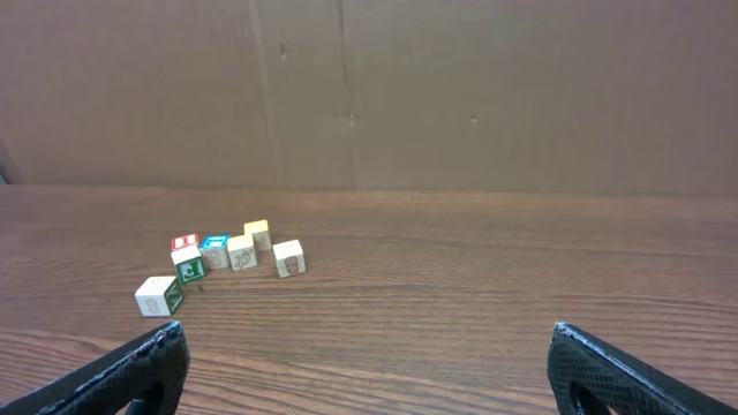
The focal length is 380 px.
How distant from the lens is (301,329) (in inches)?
14.20

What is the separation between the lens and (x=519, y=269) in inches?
16.61

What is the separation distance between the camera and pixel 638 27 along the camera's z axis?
0.478 metres

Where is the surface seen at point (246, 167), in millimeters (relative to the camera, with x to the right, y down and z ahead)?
(-220, -71, 690)

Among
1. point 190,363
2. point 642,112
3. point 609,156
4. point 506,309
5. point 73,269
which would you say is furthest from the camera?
point 609,156

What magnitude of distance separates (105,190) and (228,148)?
0.289 meters

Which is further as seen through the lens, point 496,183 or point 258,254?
point 496,183

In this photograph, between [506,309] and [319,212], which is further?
[319,212]

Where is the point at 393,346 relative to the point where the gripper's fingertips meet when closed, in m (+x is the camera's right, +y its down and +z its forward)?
(0.025, 0.091, 0.239)

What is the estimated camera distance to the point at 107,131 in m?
0.727

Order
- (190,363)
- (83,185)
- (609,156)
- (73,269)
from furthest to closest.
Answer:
(83,185)
(609,156)
(73,269)
(190,363)

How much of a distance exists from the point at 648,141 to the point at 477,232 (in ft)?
0.952

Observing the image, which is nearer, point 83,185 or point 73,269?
point 73,269

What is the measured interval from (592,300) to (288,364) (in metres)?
0.298

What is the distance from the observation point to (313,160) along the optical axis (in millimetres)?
655

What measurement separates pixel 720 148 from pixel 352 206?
1.743 feet

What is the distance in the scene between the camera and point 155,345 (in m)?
0.081

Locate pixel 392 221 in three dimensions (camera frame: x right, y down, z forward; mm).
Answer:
(39, 23, 545)

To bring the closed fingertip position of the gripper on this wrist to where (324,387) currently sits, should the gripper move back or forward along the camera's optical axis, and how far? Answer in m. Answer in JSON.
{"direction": "forward", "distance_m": 0.205}

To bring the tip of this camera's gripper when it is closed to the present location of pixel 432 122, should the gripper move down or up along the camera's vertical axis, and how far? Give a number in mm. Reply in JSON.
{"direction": "up", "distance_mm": 165}

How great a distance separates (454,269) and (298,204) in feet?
0.976

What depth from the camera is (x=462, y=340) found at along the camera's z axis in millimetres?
335

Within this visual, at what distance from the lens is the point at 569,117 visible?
54.2 centimetres

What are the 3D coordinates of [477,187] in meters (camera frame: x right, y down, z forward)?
(0.184, -0.031, 0.614)

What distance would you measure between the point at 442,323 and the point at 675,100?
1.506 feet

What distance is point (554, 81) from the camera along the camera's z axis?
0.526 metres

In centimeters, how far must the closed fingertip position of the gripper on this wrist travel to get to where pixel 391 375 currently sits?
23.8
